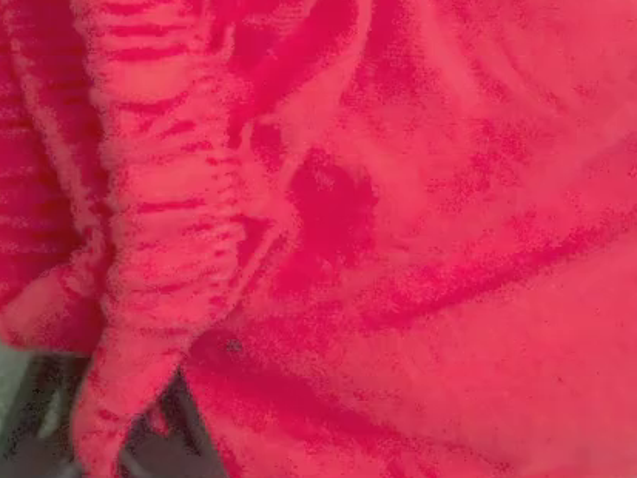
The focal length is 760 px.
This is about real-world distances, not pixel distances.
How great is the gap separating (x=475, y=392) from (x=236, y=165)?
0.053 metres

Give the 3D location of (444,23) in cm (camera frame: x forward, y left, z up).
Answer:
(12.7, -1.8, 3.2)

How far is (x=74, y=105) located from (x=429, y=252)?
0.058m

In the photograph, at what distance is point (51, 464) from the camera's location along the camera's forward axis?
0.246 ft

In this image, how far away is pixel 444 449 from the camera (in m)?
0.127

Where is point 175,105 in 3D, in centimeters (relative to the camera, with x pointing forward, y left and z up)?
(9.5, 1.8, 1.7)

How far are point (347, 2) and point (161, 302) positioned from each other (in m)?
0.054

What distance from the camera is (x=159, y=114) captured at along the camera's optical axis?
93mm

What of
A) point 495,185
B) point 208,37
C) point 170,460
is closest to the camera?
point 170,460

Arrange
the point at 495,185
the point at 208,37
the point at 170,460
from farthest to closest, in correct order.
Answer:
1. the point at 495,185
2. the point at 208,37
3. the point at 170,460

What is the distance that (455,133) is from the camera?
12.5cm

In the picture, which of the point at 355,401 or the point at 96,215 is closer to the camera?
the point at 96,215

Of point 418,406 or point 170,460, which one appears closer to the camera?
point 170,460

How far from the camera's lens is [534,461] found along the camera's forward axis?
13.4 centimetres

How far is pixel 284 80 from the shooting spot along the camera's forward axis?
110mm

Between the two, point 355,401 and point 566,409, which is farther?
point 566,409

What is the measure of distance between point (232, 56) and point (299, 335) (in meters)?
0.040

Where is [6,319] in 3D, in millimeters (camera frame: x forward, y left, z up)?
(89, 38, -10)

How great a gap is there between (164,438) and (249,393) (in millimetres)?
26

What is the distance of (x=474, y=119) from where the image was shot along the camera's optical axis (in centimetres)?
12.8

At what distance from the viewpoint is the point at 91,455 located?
0.266ft

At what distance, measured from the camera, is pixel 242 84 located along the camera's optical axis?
0.354ft
